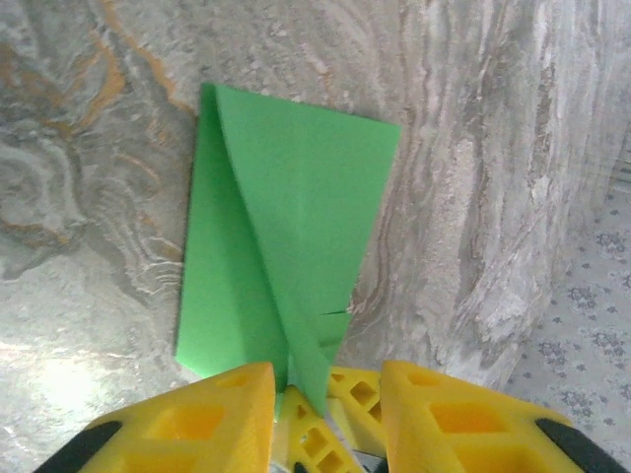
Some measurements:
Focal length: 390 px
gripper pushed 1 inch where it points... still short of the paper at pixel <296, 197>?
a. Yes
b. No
a
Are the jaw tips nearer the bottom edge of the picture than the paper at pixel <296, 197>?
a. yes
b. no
a
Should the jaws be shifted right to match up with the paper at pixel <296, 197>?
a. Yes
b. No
b
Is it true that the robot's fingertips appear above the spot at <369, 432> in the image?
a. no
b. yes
b
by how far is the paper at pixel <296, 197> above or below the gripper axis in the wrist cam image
0.7 inches up.
